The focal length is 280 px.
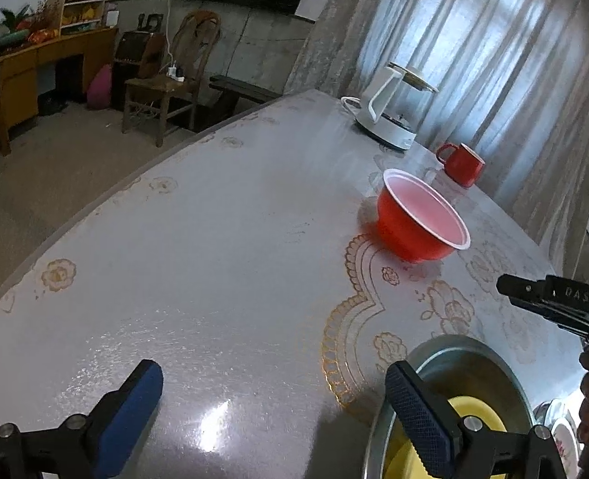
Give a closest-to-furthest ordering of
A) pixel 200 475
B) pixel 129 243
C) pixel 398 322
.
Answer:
pixel 200 475 → pixel 129 243 → pixel 398 322

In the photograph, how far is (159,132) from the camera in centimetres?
167.7

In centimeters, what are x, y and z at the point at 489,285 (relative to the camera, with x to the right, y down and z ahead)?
(27.8, 5.4, 33.1)

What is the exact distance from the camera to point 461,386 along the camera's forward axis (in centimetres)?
15.0

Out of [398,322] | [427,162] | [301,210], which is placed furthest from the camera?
[427,162]

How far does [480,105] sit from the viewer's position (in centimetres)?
132.6

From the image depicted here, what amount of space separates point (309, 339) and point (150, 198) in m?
0.165

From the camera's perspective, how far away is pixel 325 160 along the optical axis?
1.218 feet

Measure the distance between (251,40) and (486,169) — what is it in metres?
1.763

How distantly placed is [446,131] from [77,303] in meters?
1.917

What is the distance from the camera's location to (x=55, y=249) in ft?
0.474

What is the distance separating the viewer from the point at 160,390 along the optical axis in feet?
0.339

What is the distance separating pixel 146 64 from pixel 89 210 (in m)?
2.252

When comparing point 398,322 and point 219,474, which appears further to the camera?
point 398,322

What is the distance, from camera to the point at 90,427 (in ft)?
0.170

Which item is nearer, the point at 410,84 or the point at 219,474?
the point at 219,474

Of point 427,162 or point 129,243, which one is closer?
point 129,243

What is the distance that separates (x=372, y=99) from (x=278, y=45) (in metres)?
1.579

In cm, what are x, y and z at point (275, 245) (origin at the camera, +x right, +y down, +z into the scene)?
(-1.5, 0.5, 22.1)

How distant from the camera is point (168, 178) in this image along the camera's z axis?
9.22 inches

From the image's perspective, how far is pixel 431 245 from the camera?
0.241 m

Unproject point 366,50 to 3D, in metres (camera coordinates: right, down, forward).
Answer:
(0.454, -1.173, 1.425)

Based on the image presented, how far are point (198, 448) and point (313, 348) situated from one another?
0.092 m
